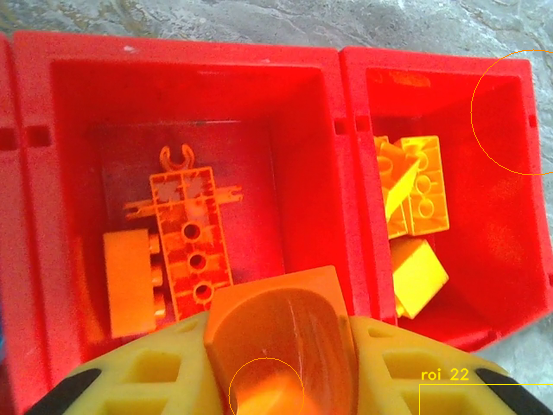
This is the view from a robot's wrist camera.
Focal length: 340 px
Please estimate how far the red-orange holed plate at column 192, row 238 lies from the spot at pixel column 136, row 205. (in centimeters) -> 3.2
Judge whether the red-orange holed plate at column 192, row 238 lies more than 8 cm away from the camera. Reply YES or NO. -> YES
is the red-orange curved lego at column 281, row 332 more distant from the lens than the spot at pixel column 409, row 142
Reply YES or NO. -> NO
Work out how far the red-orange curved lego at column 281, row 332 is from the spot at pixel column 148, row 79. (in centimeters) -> 10.9
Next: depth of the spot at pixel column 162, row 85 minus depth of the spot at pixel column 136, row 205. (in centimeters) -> -2.9
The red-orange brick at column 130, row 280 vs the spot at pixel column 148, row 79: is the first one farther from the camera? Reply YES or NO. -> YES
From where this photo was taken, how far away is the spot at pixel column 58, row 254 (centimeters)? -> 10.9
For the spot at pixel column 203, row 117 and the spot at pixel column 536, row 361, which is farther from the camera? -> spot at pixel column 536, row 361
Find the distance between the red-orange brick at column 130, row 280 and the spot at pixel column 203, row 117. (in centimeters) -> 9.6
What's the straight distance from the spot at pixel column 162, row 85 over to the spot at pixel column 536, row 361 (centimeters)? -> 36.0
